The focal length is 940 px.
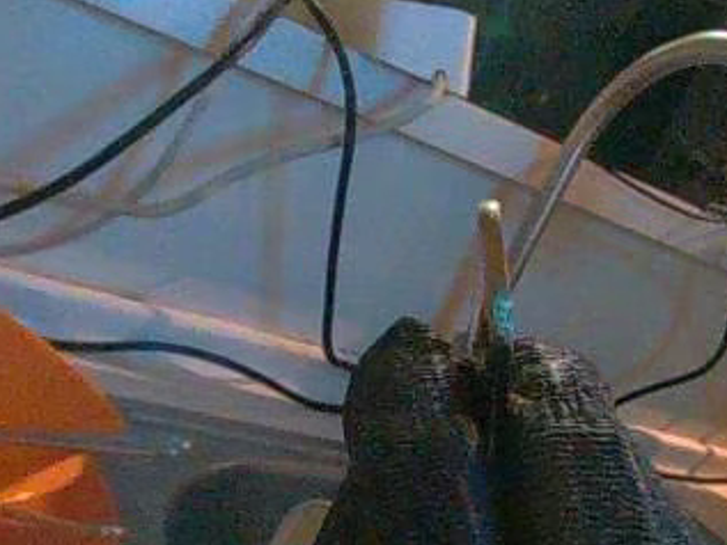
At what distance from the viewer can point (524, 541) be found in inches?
2.62

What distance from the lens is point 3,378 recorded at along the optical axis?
15.93 inches

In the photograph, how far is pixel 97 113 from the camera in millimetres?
498

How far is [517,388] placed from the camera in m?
0.080

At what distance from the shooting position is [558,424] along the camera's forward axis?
0.075 m

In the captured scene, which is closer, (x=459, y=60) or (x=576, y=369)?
(x=576, y=369)

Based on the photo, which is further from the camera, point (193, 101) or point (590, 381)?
point (193, 101)

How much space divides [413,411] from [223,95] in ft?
1.530

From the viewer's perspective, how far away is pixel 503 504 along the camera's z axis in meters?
0.071

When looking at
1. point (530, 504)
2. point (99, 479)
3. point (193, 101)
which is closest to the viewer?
point (530, 504)

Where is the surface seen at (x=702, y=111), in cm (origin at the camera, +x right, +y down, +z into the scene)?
(26.4, -12.5, 71.8)

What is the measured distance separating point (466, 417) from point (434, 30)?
0.483 m

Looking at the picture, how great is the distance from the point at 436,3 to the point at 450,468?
0.502 m

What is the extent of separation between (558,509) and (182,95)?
0.416m

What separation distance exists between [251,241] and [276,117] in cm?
7.9

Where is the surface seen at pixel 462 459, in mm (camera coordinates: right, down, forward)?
(8, 14, 70)

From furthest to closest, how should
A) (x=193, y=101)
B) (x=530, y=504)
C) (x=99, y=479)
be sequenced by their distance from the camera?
1. (x=193, y=101)
2. (x=99, y=479)
3. (x=530, y=504)

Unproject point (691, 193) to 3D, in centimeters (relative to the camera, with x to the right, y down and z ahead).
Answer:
(25.7, -6.1, 72.3)

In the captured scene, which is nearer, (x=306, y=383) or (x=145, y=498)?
(x=145, y=498)

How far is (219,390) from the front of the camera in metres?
0.582

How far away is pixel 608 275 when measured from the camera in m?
0.704

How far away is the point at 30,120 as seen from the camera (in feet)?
1.589

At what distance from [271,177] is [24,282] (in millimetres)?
153
